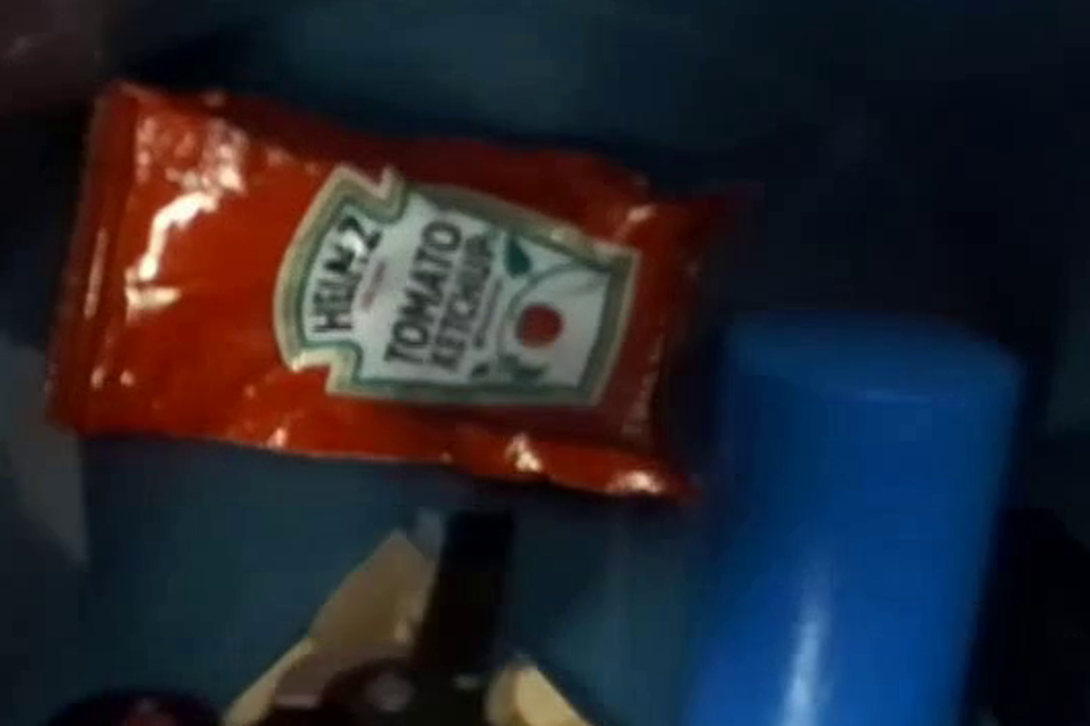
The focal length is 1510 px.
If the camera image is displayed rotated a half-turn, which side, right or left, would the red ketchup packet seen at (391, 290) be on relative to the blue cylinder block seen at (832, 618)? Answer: right
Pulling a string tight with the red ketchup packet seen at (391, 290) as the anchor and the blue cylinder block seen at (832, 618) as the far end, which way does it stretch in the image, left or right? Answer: right
